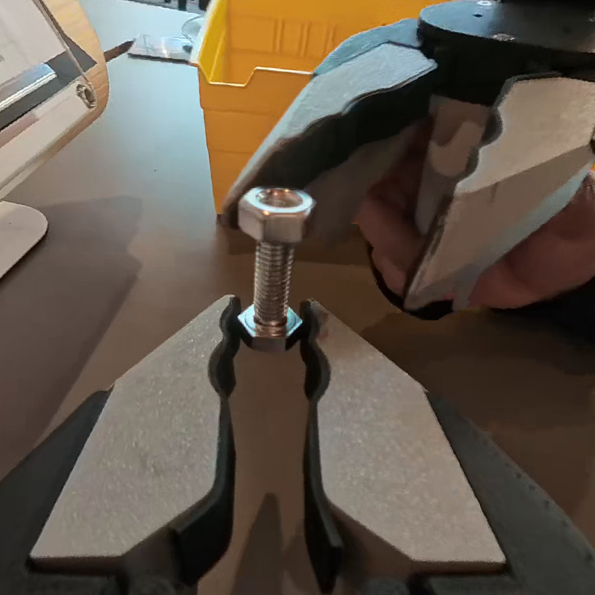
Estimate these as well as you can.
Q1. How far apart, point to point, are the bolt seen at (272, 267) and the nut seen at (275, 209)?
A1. 1.5 cm

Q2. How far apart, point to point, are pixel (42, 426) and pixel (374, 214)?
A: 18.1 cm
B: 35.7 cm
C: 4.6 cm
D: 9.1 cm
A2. A

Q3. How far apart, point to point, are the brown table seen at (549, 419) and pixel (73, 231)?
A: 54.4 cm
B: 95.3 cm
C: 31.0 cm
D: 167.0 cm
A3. C

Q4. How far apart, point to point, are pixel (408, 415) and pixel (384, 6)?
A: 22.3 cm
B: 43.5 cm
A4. B

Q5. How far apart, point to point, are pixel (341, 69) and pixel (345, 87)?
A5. 1.4 cm

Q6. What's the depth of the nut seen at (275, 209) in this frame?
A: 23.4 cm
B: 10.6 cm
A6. B

